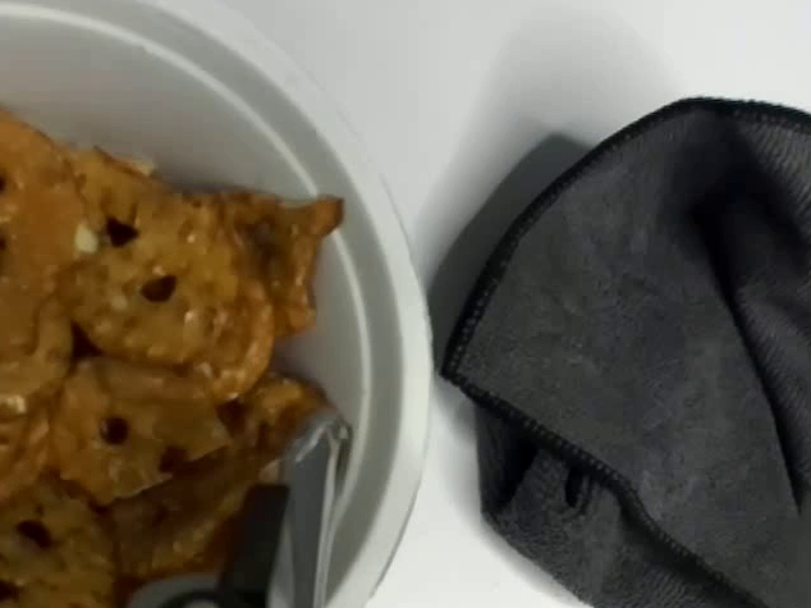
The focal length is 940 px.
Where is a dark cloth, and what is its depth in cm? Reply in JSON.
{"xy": [655, 361], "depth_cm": 28.7}
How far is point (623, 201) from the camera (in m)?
0.290
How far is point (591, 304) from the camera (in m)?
0.285
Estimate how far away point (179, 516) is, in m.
0.201
